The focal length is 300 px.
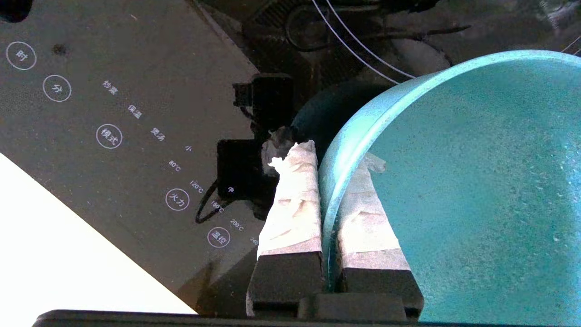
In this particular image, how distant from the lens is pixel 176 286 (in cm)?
15.8

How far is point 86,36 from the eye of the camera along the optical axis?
15.8cm

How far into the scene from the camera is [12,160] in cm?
13.4

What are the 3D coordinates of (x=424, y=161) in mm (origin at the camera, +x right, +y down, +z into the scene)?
(68, -2, 153)

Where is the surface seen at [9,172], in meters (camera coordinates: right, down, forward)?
(-0.132, 0.003, 0.135)

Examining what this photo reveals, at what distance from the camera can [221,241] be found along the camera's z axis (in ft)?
0.536

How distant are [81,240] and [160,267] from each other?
0.041m

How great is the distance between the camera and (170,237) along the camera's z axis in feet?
0.501

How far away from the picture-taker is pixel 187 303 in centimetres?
16.2

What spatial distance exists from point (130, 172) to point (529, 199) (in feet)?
0.678

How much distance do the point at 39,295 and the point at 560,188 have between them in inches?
10.63

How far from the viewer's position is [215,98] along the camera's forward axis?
0.575 feet

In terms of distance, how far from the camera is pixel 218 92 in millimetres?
176

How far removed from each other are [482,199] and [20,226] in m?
0.236

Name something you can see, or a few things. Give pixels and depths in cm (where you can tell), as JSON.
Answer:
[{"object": "teal bowl", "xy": [463, 181], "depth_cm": 15.8}, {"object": "dark cooktop", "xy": [113, 136]}]
